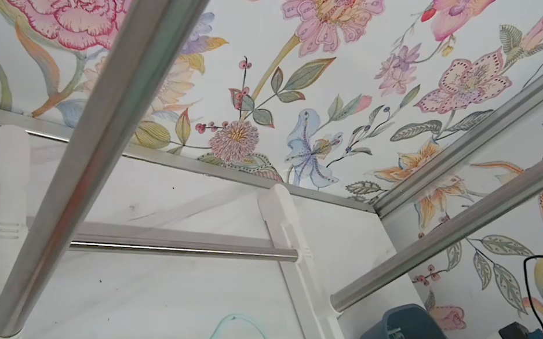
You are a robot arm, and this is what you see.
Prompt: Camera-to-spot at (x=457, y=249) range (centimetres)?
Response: 84.6

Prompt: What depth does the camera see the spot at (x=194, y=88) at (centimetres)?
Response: 53.4

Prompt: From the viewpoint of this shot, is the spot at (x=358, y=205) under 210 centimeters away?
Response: yes

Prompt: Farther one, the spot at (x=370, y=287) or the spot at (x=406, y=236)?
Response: spot at (x=406, y=236)

